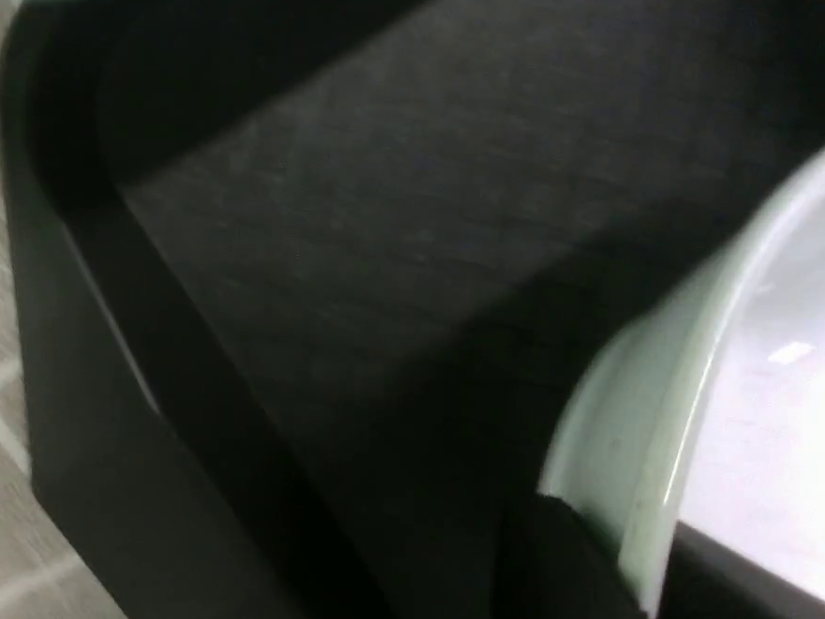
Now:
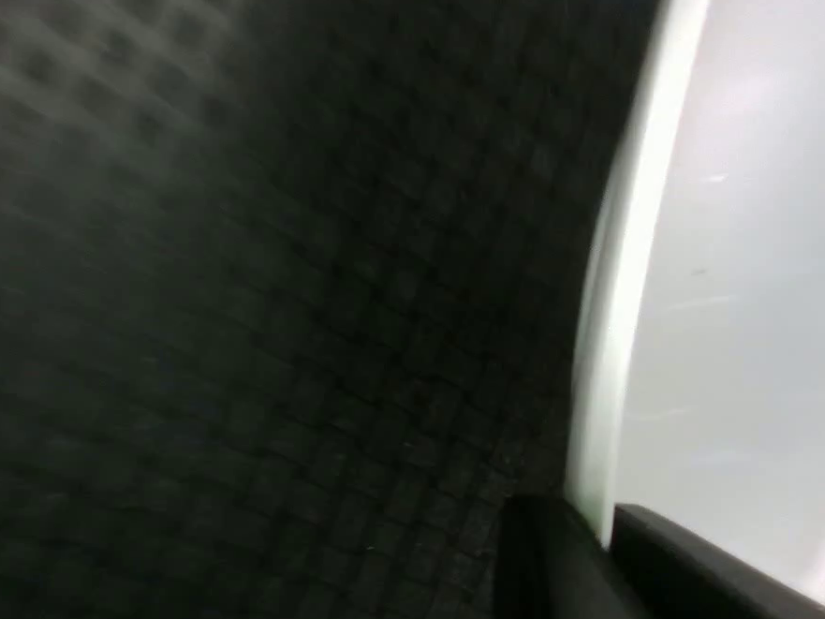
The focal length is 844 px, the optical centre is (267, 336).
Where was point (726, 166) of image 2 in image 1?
out of view
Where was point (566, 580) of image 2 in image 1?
on the gripper
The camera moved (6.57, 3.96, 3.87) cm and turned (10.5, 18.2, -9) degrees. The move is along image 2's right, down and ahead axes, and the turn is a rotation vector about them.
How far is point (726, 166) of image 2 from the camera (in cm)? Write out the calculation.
Same point in image 1: out of view, so can't triangulate
Depth by eye ≈ 19.6 cm
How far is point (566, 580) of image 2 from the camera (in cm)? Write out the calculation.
Same point in image 1: it moves with the camera, so can't triangulate
Depth by eye ≈ 8.4 cm
